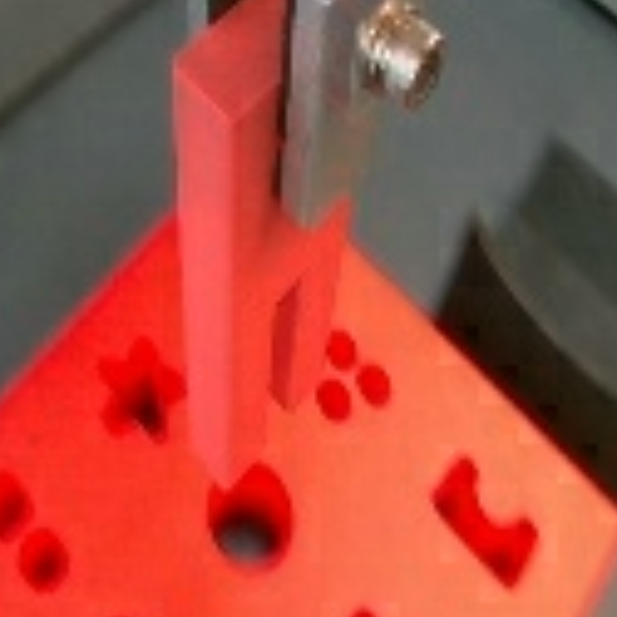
(1) Where in the image can you see a red block? Not visible? Then just say "N/A".
Solution: (278, 570)
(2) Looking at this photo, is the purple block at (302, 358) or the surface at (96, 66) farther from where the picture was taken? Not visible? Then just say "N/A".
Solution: N/A
